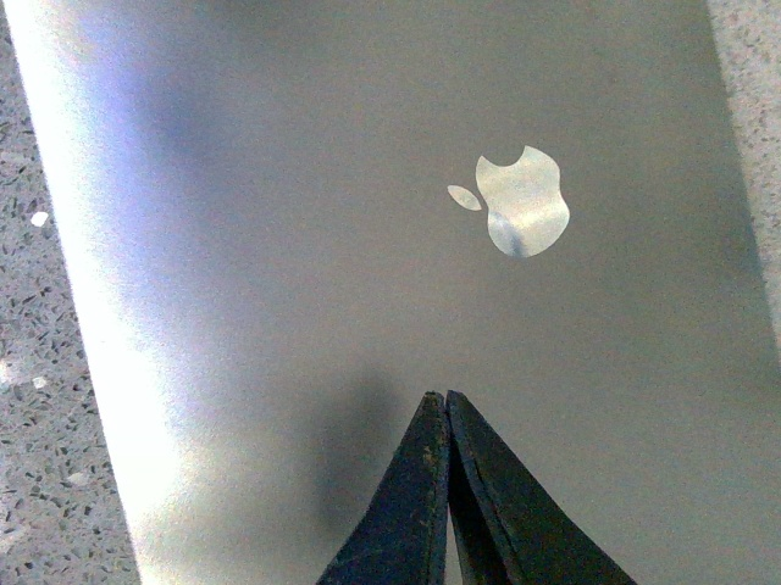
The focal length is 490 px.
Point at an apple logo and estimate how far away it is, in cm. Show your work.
Position in the image: (521, 191)
Endpoints: (515, 163), (536, 252)
Size in pixels = sqrt((536 - 515)^2 + (252 - 163)^2) = 91 px
Actual size ≈ 2.8 cm
Depth = focal length * actual size / size in pixels = 490 * 2.8 / 91 = 15.1 cm
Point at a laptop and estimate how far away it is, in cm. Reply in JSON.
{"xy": [261, 167], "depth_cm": 11.6}
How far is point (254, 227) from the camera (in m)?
0.115
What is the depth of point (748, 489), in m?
0.179
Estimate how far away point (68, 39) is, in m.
0.104
